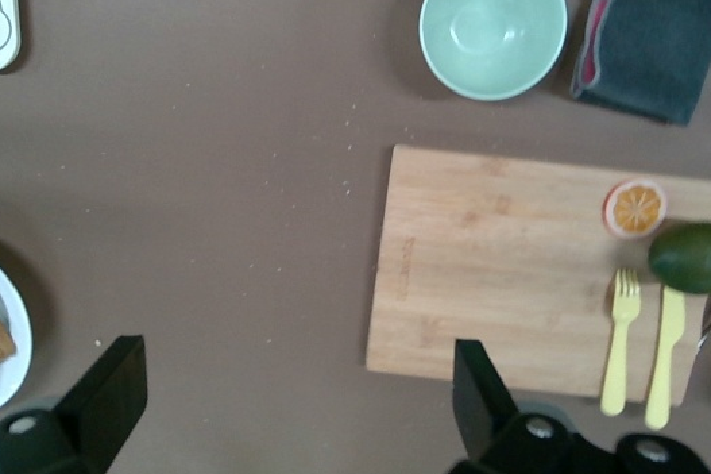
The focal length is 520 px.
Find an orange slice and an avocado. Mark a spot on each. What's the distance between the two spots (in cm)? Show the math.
Orange slice: pixel (637, 203), depth ≈ 48.8 cm
Avocado: pixel (696, 257), depth ≈ 44.5 cm
Offset across the image ≈ 5.1 cm
Depth offset = 48.8 - 44.5 = 4.3 cm
Total distance = sqrt(offset across the image^2 + depth offset^2) = sqrt(5.1^2 + 4.3^2) = 6.7 cm
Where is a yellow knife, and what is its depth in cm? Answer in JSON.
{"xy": [673, 318], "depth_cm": 51.2}
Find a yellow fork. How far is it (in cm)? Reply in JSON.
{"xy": [628, 300], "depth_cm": 50.3}
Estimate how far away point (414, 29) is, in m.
0.484
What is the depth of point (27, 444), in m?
0.099
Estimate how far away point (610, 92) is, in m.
0.447
